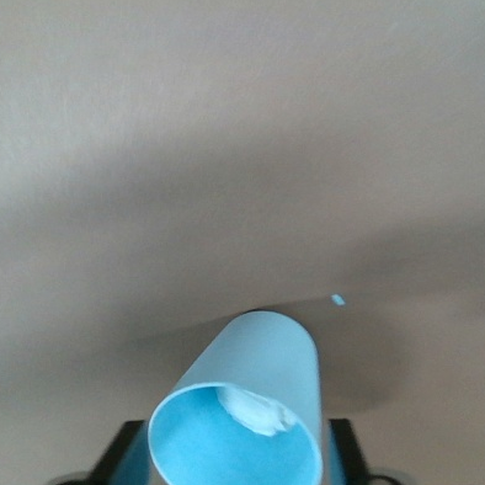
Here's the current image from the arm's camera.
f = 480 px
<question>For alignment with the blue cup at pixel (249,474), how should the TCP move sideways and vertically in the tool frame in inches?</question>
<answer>Right: 0.1in and down: 1.4in</answer>
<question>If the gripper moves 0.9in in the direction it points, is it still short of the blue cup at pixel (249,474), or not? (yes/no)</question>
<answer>Yes</answer>
